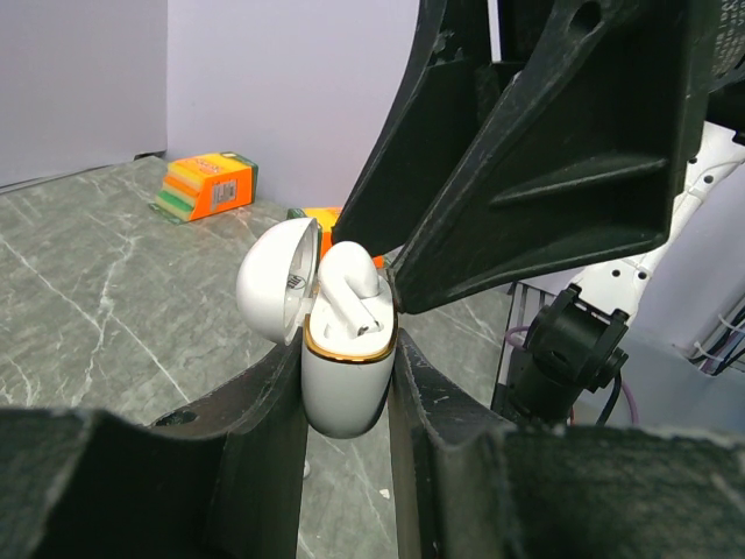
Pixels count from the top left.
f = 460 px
**Check whether the hinged lid seen at (277, 268) measures more than 39mm from side to side. Write 1 for yes and 0 for no.**
0

**longest dimension the hinged lid seen at (277, 268)
Answer in millimetres. Answer in a sentence.**
The true length of the hinged lid seen at (277, 268), not its pixel size, is 34mm.

**Give me the direct distance from the white charging case seen at (347, 367) to the white earbud seen at (347, 274). Answer in millimetres. Answer in a sentence.**
The distance of the white charging case seen at (347, 367) from the white earbud seen at (347, 274) is about 26mm.

